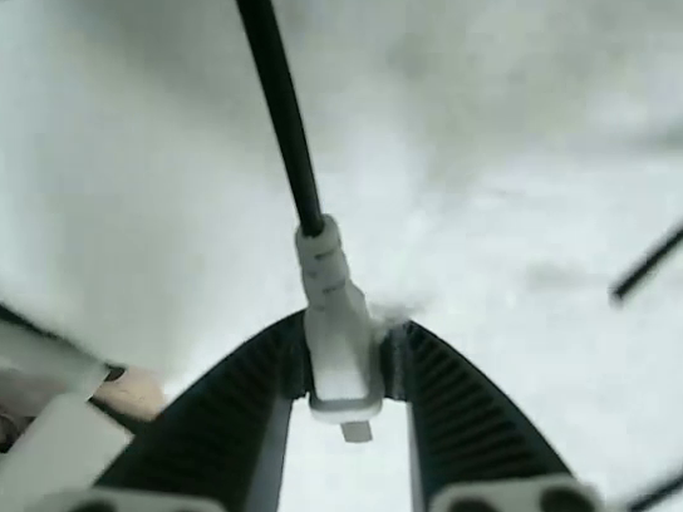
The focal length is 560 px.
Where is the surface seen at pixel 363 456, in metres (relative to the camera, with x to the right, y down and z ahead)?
(0.009, 0.080, 0.226)

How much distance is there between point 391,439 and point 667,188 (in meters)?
0.14

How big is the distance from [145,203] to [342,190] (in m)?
0.06

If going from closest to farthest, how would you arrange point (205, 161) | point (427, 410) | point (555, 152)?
point (427, 410), point (555, 152), point (205, 161)

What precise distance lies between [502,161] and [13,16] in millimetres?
127

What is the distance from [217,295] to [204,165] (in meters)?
0.05

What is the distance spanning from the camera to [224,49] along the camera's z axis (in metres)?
0.14

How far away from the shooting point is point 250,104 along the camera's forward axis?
0.14 meters

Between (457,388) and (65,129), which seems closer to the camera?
(457,388)

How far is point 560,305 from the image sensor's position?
0.509ft

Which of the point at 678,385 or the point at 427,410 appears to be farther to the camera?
the point at 678,385

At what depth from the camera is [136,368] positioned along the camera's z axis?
0.23 m

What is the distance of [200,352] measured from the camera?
0.21m

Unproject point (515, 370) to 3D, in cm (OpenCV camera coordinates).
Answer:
(5.5, 3.6, 17.6)

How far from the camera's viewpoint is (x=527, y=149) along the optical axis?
13.0cm

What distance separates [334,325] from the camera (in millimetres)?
116

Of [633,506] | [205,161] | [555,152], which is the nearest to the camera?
[555,152]

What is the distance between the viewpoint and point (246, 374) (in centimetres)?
11.0

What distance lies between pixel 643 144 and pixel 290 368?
0.09m

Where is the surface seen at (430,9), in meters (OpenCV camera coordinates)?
(0.018, -0.051, 0.117)

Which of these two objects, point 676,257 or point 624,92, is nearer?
point 624,92

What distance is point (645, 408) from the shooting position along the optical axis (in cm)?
17.1

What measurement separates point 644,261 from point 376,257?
0.07 m
